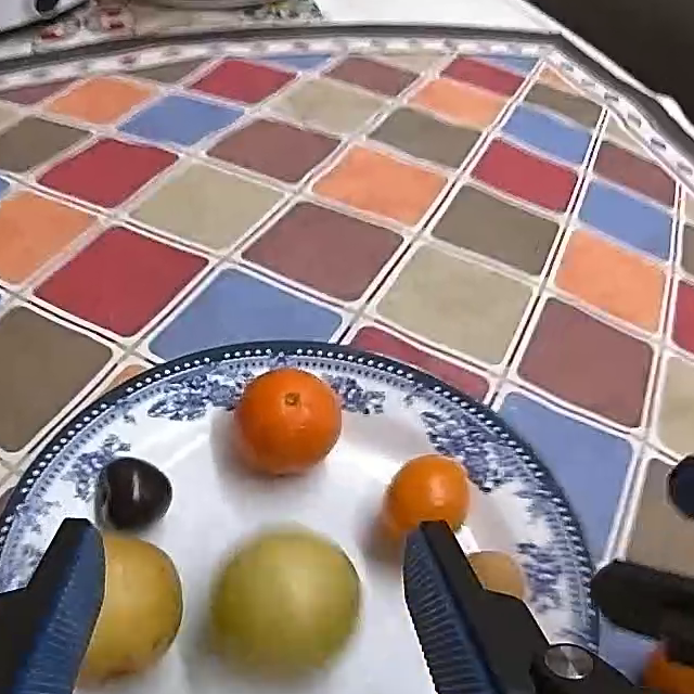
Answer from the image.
Question: Direction check: does moving the yellow fruit @ (x=505, y=565) to the yellow-green fruit @ (x=288, y=589) mean going left or right in the image?
Answer: left

Question: Hey, quick question: would the yellow-green fruit @ (x=288, y=589) be too wide for the gripper if the fingers open to 2 centimeters? (Y/N)
Answer: Y

